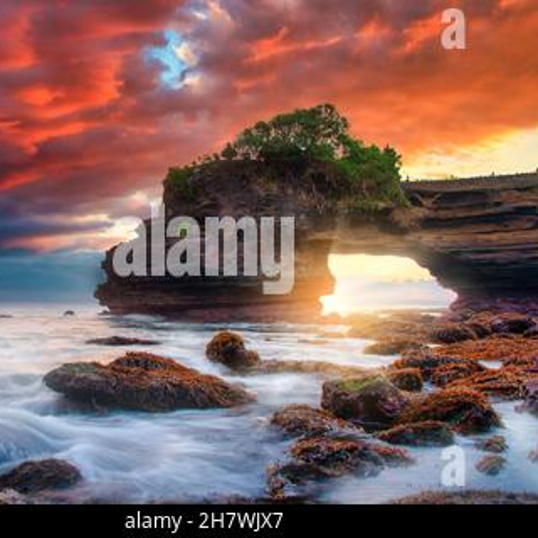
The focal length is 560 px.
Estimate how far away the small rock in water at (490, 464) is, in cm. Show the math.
Opposite edges: (475, 464), (505, 464)
Physical span ≈ 33.2 cm
Span in the image = 505 − 475 = 30 px
Depth = focal length × physical span / span in the image = 560 × 33.2 / 30 = 619.7 cm
